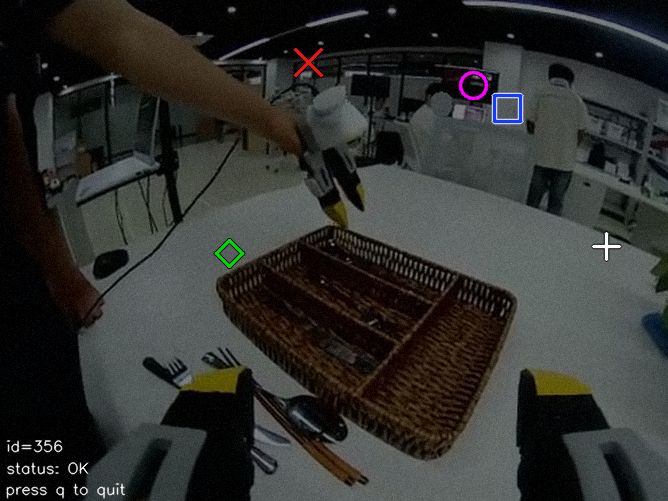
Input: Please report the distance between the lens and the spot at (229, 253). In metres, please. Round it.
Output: The camera is 0.6 metres from the spot at (229, 253).
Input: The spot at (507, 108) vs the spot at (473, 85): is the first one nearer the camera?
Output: No
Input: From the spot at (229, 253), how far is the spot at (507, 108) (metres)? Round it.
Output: Estimated: 4.8 metres.
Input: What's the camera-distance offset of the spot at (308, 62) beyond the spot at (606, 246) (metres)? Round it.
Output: Roughly 4.9 metres farther from the camera.
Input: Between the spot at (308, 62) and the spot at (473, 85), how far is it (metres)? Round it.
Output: Approximately 4.6 metres.
